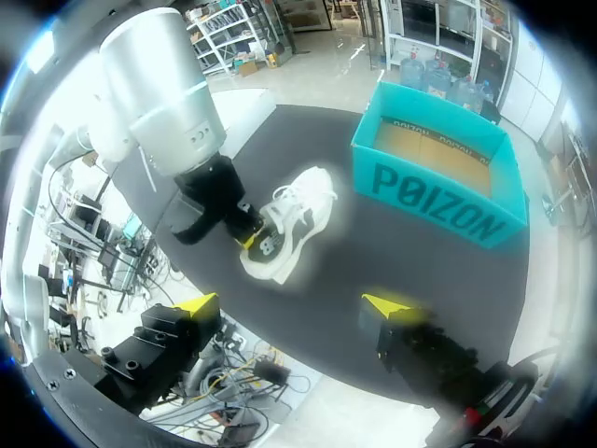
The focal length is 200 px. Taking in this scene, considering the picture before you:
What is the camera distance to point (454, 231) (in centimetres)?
34.3

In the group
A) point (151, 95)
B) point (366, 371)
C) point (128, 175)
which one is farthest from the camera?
point (128, 175)

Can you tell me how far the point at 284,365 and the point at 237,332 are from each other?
340mm

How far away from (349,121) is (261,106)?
314 millimetres

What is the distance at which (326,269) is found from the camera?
0.409 m

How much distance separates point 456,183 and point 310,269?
1.115 ft

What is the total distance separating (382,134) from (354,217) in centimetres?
27.6

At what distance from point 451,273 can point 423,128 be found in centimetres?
41.2

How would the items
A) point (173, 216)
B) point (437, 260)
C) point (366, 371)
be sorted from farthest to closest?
point (437, 260), point (366, 371), point (173, 216)

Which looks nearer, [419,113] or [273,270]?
[273,270]

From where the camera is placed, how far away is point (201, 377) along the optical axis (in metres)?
0.810

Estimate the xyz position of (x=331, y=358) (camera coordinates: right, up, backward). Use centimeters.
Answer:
(8.2, -27.3, -33.4)

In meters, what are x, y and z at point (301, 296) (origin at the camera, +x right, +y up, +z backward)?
(0.021, -0.149, -0.402)

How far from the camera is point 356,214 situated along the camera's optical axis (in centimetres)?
43.4

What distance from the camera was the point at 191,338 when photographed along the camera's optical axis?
0.082 meters

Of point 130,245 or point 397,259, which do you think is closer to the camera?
point 397,259

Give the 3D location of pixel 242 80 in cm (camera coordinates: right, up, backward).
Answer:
(-85.0, 248.0, -261.1)

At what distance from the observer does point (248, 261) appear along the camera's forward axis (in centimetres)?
35.9

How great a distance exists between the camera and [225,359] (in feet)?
3.157

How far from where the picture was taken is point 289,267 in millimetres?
406

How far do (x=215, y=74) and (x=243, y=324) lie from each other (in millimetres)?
4996

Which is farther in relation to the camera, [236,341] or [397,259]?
[236,341]

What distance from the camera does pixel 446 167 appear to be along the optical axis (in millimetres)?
397
